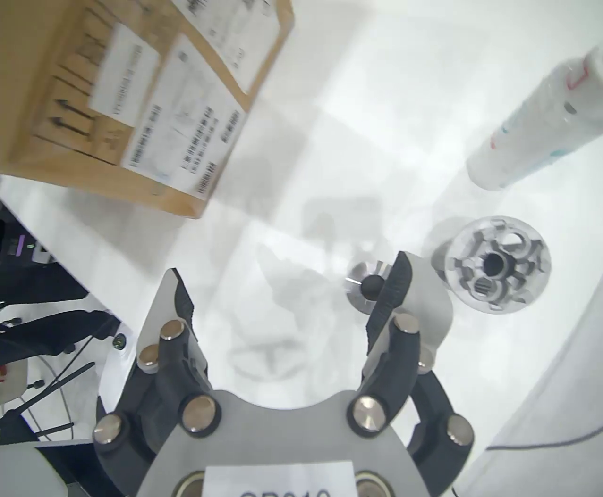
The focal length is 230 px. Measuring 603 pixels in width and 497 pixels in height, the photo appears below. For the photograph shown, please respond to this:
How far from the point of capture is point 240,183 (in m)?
0.241

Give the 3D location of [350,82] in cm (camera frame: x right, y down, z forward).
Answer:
(4.6, -15.9, 21.4)

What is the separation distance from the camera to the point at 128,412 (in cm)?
6.3

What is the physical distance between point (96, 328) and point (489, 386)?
1.216 m

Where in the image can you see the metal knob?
(356, 281)

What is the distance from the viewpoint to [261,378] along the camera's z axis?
233 mm

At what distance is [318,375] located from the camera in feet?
0.716

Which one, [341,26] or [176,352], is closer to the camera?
[176,352]

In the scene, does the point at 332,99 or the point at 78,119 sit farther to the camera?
the point at 332,99

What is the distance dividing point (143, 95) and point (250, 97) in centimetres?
11.9

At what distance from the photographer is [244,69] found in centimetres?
20.1

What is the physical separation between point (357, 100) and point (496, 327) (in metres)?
0.230

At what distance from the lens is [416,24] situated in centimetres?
19.9

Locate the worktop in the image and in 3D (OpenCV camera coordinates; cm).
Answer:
(400,94), at (9.0, -13.9, 20.2)

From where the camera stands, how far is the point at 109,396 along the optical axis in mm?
647

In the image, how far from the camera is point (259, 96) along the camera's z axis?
238 mm

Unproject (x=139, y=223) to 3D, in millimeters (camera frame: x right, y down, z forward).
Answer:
(-204, -29, 275)

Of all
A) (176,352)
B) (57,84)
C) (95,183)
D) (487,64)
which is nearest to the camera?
(176,352)

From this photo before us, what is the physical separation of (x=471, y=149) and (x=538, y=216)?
0.074 metres
